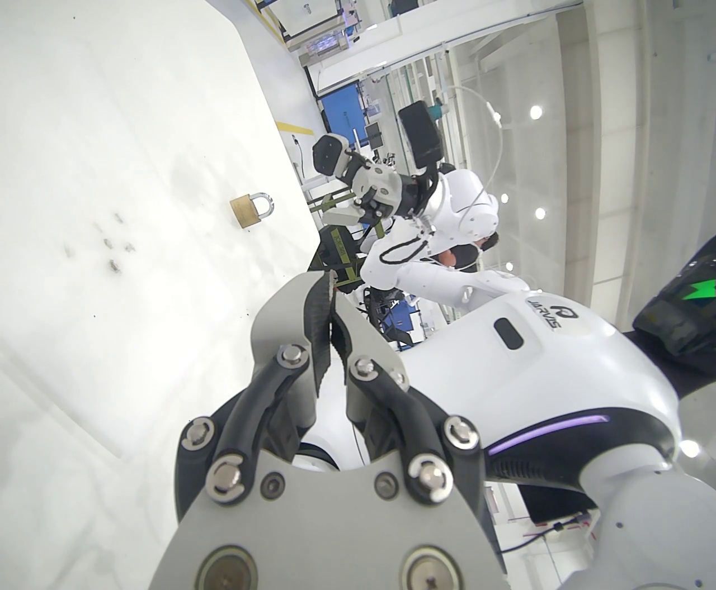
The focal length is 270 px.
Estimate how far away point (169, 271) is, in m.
0.261
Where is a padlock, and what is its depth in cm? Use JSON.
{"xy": [244, 209], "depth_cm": 41.0}
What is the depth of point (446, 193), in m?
0.368
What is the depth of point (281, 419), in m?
0.083
